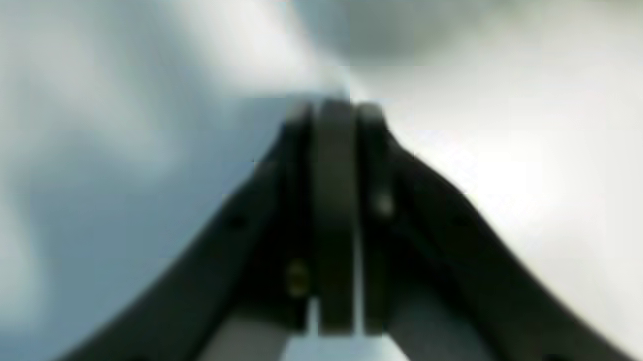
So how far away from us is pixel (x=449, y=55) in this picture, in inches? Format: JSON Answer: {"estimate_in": 4.8}
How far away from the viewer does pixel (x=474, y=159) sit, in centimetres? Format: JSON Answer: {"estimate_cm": 12.6}
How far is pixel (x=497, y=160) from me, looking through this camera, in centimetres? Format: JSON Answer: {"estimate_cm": 12.6}
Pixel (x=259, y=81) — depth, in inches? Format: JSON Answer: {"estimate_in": 4.8}
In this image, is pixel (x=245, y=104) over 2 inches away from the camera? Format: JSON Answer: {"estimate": true}
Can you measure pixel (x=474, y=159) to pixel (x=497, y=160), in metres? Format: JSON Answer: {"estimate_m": 0.005}
